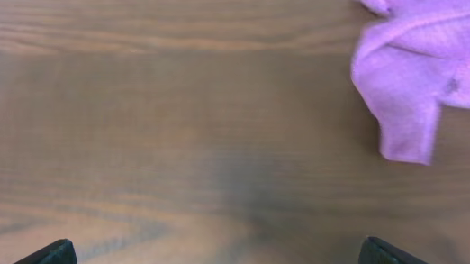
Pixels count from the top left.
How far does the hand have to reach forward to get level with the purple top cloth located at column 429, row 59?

approximately 19.2 cm

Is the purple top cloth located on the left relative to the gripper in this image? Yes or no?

no

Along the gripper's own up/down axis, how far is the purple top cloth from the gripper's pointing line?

4.1 cm up

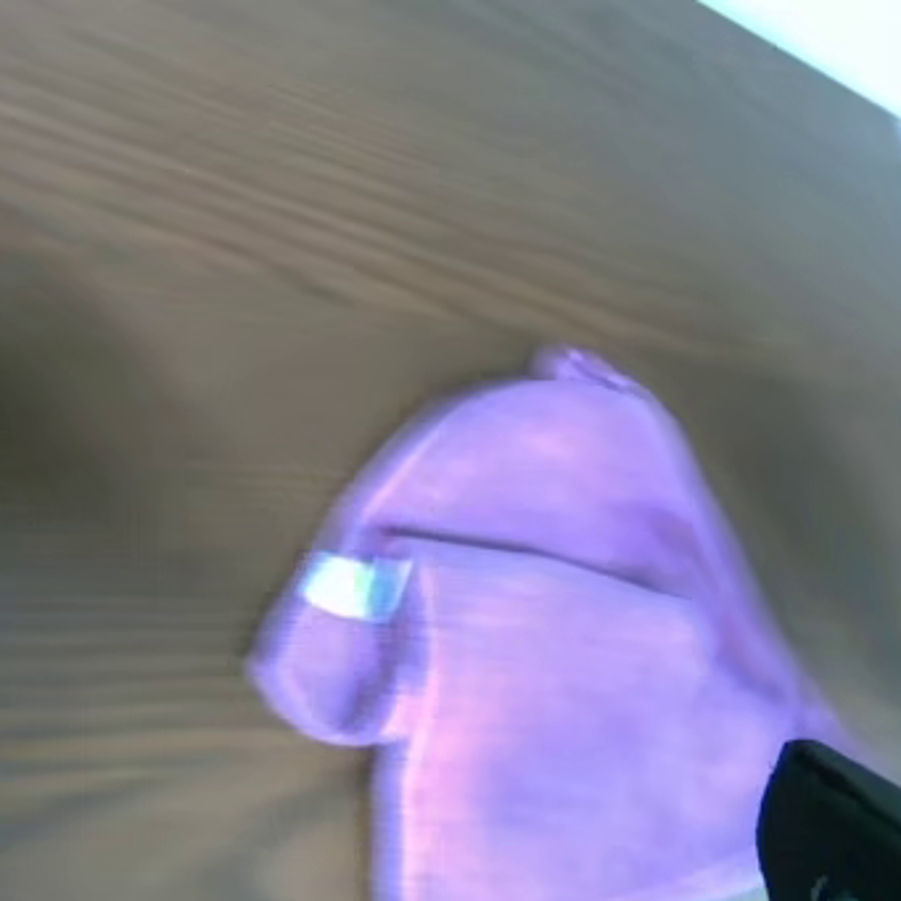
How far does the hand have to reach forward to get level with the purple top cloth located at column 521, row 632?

approximately 21.4 cm

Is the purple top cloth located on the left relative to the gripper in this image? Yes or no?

no

